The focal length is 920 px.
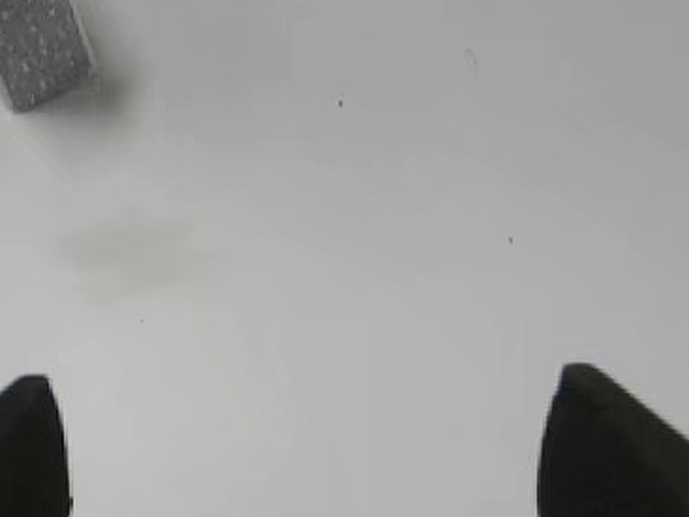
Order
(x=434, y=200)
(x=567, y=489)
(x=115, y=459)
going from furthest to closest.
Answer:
(x=434, y=200) > (x=115, y=459) > (x=567, y=489)

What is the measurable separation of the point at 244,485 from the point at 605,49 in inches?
9.41

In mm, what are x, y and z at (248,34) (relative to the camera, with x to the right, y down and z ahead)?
(-43, -99, 408)

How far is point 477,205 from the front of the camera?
37.0 centimetres

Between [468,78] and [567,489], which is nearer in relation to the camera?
[567,489]

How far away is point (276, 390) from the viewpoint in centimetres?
33.6

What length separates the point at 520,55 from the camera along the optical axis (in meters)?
0.402

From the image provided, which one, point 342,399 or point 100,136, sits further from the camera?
point 100,136

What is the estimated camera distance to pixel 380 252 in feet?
1.185

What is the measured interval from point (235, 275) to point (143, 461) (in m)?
0.078

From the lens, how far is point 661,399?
33.5 centimetres

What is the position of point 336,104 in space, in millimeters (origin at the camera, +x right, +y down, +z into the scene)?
(-3, -66, 392)

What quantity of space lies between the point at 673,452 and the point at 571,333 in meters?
0.256

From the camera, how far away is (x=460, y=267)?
358 mm

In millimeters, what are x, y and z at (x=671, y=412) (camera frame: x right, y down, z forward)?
(116, 55, 332)

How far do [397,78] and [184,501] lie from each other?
19.6 centimetres

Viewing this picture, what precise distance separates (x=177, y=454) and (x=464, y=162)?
16.2cm

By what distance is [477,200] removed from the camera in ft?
1.218

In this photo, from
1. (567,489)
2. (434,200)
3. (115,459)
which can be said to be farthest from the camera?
(434,200)

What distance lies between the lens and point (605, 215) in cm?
36.8

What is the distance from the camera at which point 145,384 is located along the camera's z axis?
33.8 cm

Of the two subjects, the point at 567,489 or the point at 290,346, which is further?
the point at 290,346

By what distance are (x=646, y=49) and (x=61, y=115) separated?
0.253 metres
